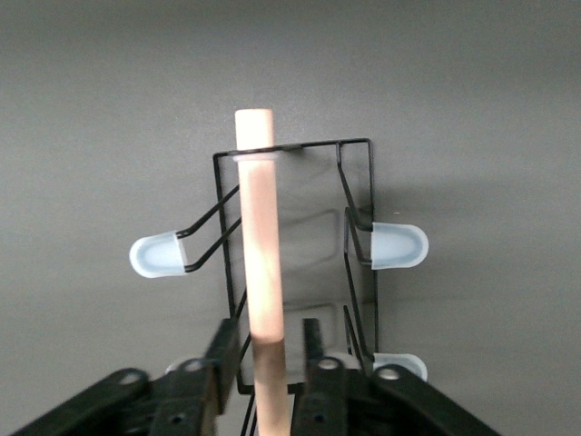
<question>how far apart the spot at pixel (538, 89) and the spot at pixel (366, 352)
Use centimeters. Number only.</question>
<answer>25.5</answer>
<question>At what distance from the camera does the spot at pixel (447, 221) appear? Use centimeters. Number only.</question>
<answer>29.6</answer>
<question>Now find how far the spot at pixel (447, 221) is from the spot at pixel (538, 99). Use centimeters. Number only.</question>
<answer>11.7</answer>
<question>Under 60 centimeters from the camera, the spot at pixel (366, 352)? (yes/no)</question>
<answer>yes</answer>
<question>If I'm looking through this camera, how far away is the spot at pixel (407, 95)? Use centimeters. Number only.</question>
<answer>28.1</answer>
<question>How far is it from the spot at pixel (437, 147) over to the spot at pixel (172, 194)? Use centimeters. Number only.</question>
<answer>22.7</answer>
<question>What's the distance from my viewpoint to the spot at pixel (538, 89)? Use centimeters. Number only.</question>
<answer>27.4</answer>
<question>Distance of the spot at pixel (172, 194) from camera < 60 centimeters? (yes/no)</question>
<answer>yes</answer>
